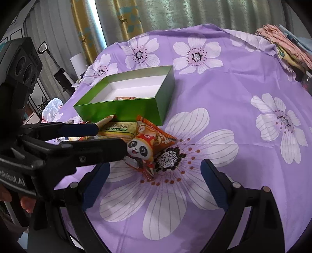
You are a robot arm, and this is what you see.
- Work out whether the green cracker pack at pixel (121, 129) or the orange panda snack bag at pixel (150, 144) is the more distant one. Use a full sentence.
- Between the green cracker pack at pixel (121, 129) and the orange panda snack bag at pixel (150, 144), the object deeper in the scene is the green cracker pack.
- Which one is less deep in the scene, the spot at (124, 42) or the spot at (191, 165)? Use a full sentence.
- Of the spot at (124, 42) and the spot at (191, 165), the lower depth value goes to the spot at (191, 165).
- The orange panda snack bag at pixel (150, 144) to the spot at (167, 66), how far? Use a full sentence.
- The Euclidean distance from the orange panda snack bag at pixel (150, 144) to the spot at (167, 66) measures 26.5 cm.
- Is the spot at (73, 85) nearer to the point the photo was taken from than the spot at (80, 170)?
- No.
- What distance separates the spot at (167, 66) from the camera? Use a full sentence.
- The spot at (167, 66) has a depth from the camera of 32.4 cm.
